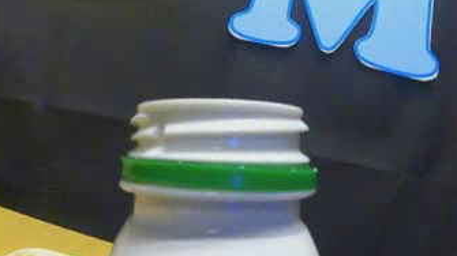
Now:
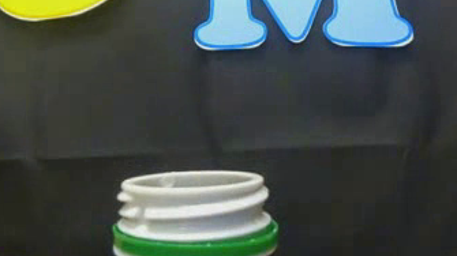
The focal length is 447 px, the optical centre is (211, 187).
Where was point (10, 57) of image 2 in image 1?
[42, 2]
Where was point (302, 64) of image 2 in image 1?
[324, 74]
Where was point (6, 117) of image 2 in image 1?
[22, 61]
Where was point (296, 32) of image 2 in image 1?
[328, 42]
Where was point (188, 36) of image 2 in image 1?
[224, 20]
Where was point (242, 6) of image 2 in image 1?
[283, 4]
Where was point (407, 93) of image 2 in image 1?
[415, 126]
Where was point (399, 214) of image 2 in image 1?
[373, 235]
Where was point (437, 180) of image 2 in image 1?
[418, 212]
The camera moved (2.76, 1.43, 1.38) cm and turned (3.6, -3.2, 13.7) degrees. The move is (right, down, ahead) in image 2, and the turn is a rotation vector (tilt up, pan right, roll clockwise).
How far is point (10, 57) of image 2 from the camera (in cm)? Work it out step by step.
Same point in image 1: (42, 2)
Lens distortion: too large to triangulate
Depth by eye ≈ 73.1 cm
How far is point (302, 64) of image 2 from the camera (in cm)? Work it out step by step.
Same point in image 1: (324, 74)
Lens distortion: too large to triangulate
Depth by eye ≈ 66.9 cm
